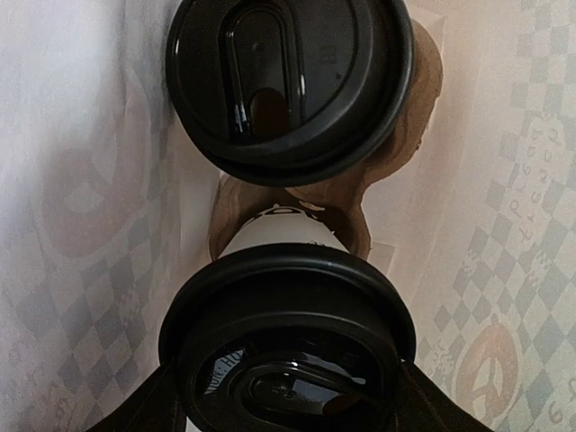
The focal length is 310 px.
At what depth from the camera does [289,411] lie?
83 mm

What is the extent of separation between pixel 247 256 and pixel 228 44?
3.40 inches

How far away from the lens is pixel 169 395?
6.8 centimetres

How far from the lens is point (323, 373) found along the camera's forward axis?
0.250ft

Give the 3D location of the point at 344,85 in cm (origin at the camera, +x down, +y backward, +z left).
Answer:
(-4.4, -9.9, -2.2)

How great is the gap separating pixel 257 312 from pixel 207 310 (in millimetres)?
17

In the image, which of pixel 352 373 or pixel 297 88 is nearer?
pixel 352 373

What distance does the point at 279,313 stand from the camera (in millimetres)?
72

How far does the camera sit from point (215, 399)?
79mm

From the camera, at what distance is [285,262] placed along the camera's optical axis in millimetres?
83

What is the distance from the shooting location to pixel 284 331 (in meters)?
0.076

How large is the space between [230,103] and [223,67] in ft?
0.052

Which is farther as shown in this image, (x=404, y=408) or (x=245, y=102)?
(x=245, y=102)

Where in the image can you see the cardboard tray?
(401,135)

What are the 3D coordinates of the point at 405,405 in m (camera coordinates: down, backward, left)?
(0.048, -0.063, -0.031)

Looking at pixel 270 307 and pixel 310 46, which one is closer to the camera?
pixel 270 307

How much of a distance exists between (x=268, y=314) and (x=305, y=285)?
13mm

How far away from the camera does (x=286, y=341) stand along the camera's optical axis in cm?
7.7
